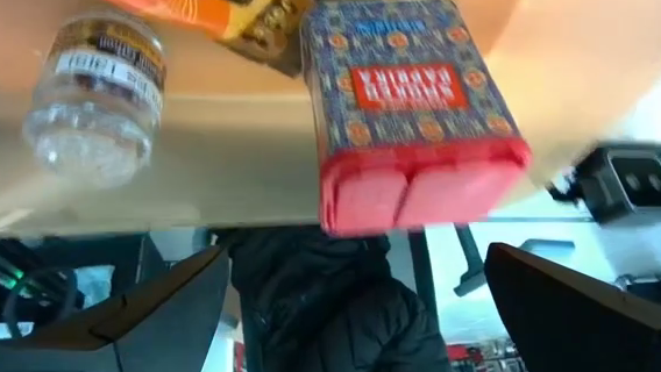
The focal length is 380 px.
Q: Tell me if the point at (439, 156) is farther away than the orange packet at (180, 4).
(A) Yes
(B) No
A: (B) No
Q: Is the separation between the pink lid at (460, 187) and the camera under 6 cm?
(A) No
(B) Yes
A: (A) No
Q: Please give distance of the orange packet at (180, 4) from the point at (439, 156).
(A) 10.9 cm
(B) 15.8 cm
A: (A) 10.9 cm
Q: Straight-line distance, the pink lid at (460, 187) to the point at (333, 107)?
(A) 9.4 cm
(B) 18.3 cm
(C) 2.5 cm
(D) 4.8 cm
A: (D) 4.8 cm
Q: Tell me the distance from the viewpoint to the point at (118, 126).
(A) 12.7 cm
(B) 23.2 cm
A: (A) 12.7 cm
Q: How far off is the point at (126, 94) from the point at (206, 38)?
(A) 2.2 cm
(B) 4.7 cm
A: (B) 4.7 cm
